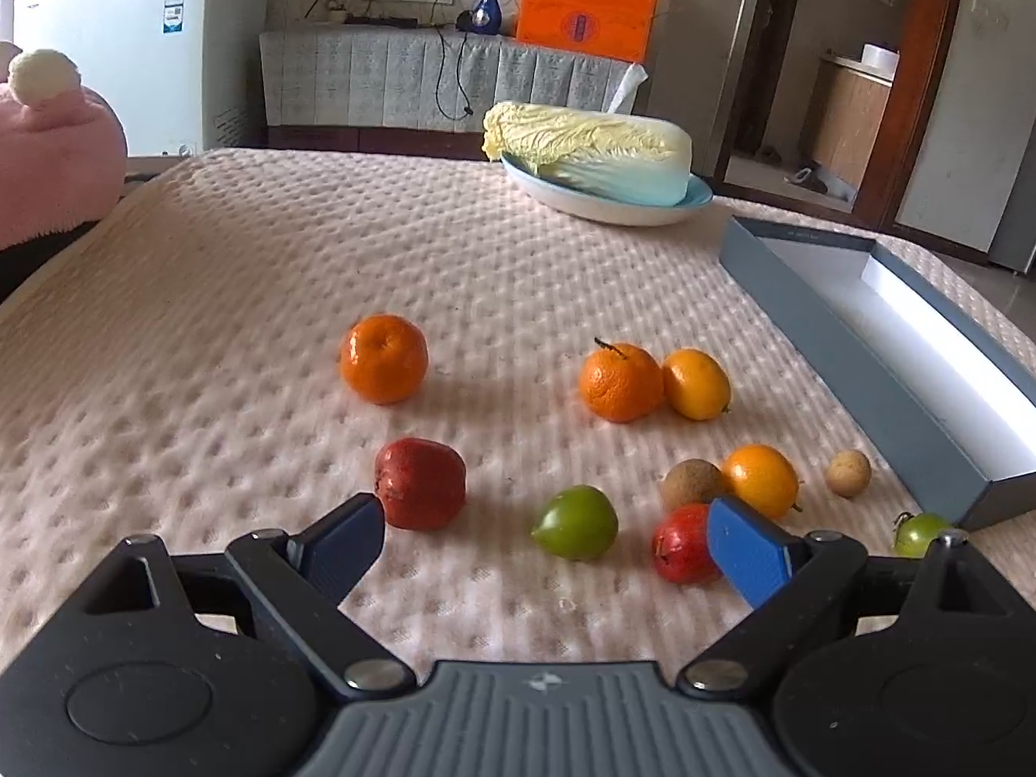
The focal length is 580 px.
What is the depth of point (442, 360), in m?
0.293
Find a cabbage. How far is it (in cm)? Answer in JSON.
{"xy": [628, 159], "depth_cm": 48.3}
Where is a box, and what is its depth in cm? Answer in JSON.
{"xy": [976, 438], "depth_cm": 30.9}
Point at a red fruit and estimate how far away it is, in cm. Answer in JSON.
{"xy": [422, 477], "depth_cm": 19.0}
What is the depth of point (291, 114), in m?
1.622
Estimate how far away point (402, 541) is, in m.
0.197
